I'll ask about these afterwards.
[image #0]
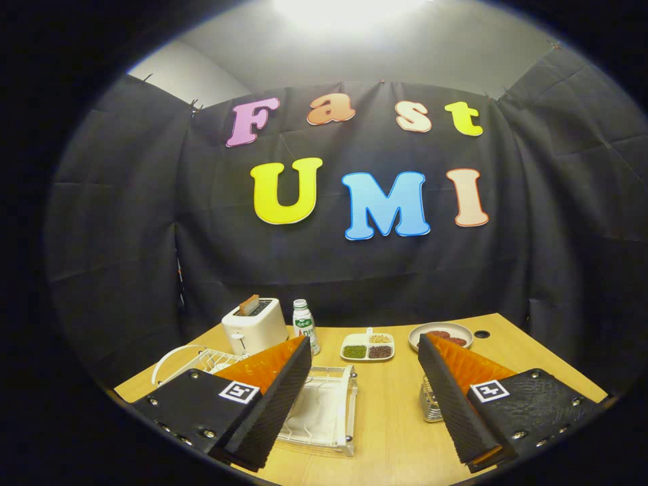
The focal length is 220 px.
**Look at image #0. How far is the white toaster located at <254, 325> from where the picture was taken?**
Measured from the camera, the white toaster located at <254, 325> is 49.3 cm away.

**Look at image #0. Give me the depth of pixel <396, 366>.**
Pixel <396, 366> is at a depth of 44.5 cm.

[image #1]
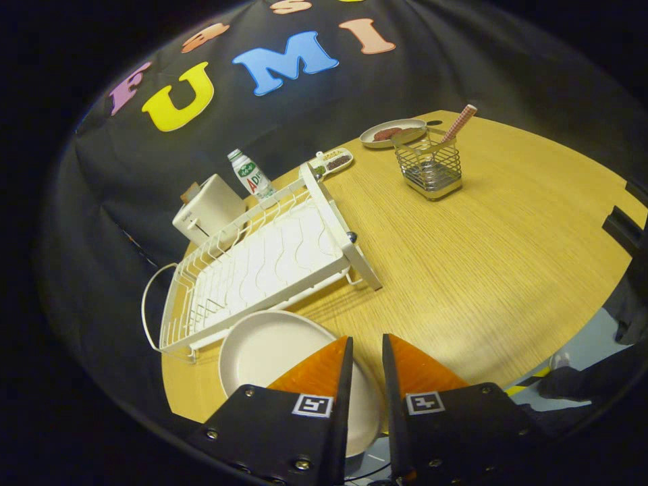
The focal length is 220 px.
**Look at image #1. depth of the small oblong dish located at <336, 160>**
The scene depth at the small oblong dish located at <336, 160> is 55.2 cm.

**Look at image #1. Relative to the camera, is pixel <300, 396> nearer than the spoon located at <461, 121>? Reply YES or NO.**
YES

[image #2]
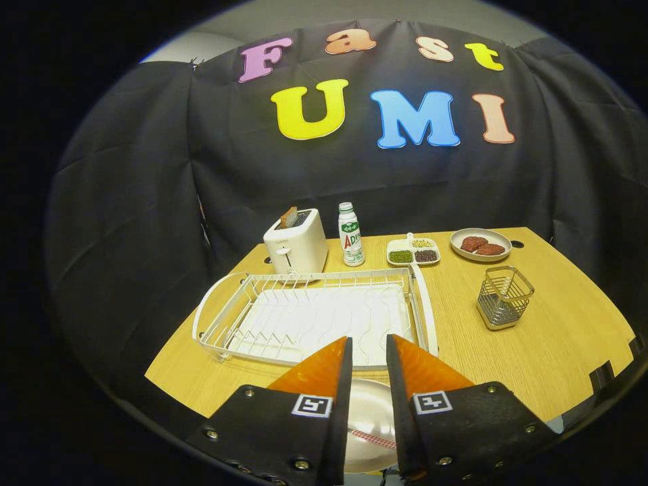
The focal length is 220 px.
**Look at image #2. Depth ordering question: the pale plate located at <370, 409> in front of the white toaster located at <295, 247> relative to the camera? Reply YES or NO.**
YES

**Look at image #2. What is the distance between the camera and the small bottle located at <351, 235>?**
From the lens, the small bottle located at <351, 235> is about 57.4 cm away.

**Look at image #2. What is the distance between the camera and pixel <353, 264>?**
Judging by eye, pixel <353, 264> is 61.3 cm from the camera.

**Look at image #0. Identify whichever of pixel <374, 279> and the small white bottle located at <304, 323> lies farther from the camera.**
Between pixel <374, 279> and the small white bottle located at <304, 323>, the more distant from the lens is pixel <374, 279>.

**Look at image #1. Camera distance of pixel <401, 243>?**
The distance between the lens and pixel <401, 243> is 27.8 cm.

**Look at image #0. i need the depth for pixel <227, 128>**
In camera coordinates, pixel <227, 128> has a depth of 95.1 cm.

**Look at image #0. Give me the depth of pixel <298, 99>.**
Relative to the camera, pixel <298, 99> sits at a depth of 93.0 cm.

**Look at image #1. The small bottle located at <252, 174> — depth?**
In camera coordinates, the small bottle located at <252, 174> has a depth of 49.4 cm.

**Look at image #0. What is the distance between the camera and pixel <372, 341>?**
Along the camera's viewing axis, pixel <372, 341> is 57.2 cm out.

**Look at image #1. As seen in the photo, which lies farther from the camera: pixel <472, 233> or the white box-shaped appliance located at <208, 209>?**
Of pixel <472, 233> and the white box-shaped appliance located at <208, 209>, the more remote from the camera is the white box-shaped appliance located at <208, 209>.

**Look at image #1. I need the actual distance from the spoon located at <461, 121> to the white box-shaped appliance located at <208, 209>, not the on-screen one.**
Between the spoon located at <461, 121> and the white box-shaped appliance located at <208, 209>, the distance is 50.1 cm.

